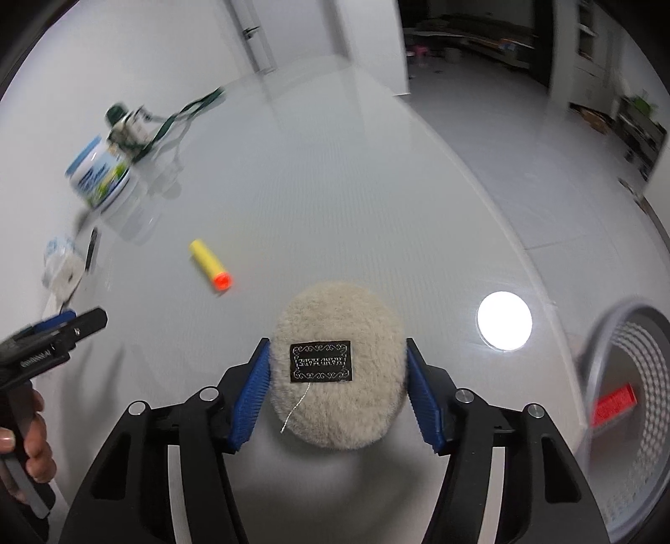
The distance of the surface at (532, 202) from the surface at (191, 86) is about 205.9 cm.
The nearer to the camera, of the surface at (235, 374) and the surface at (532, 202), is the surface at (235, 374).
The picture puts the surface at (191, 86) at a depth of 101.0 cm.
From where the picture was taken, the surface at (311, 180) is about 23.7 cm away.
